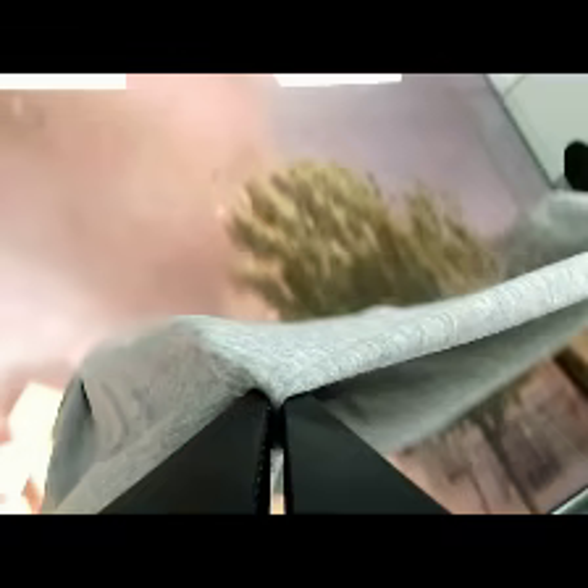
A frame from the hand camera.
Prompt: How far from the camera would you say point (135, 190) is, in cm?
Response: approx. 71.0 cm

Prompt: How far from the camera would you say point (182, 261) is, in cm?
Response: approx. 69.7 cm

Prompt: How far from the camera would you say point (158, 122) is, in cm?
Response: approx. 76.2 cm

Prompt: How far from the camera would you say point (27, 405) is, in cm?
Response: approx. 56.6 cm

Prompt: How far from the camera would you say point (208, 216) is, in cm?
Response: approx. 74.0 cm

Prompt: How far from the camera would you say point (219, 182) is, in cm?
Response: approx. 77.1 cm

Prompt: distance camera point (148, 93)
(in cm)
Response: approx. 77.4 cm

